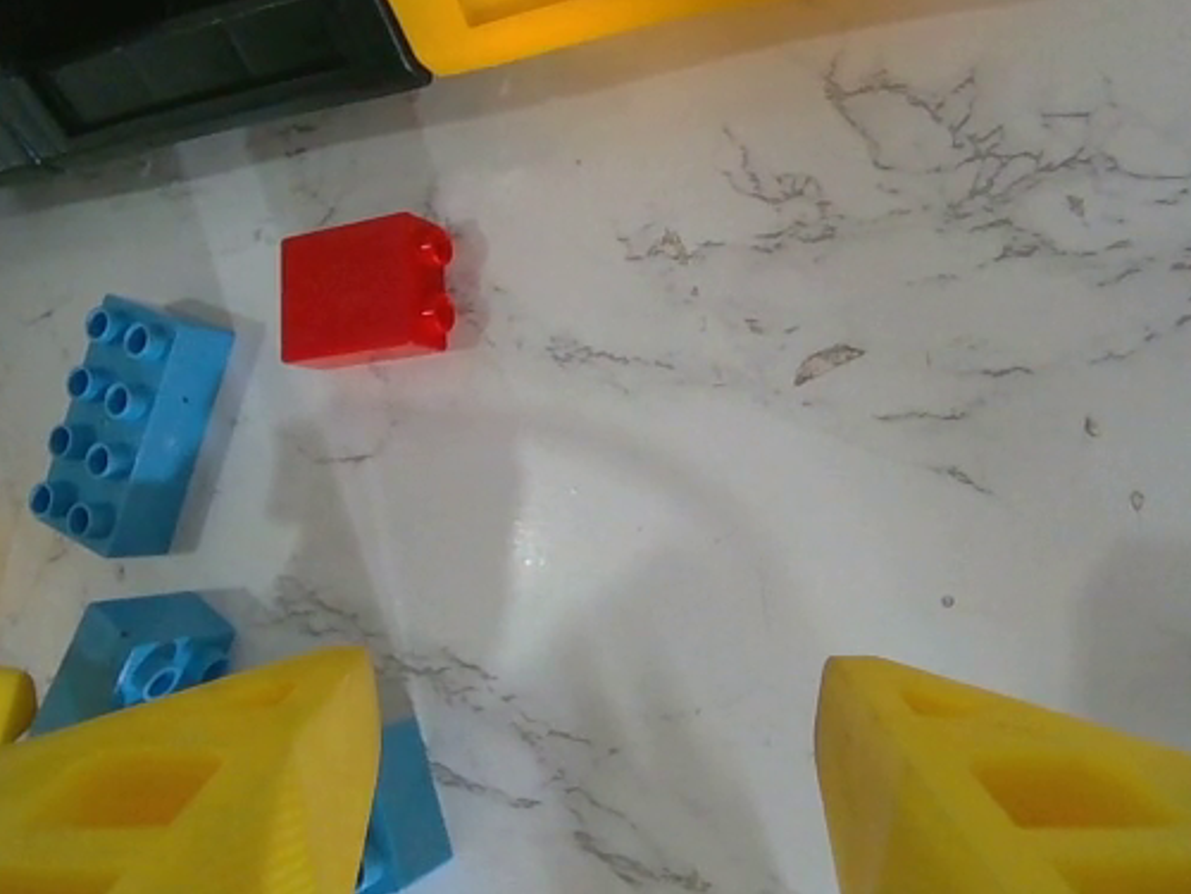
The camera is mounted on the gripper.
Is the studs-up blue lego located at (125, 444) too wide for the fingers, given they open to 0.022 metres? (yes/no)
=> Yes.
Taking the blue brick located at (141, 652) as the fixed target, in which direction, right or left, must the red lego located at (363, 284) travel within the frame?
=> Left.
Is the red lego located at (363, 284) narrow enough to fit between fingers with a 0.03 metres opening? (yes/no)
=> No.
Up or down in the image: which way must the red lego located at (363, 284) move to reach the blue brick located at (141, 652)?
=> Down.
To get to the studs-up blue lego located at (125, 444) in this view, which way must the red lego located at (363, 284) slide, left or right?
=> Left.
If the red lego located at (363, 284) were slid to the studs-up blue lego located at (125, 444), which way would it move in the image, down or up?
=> Down.
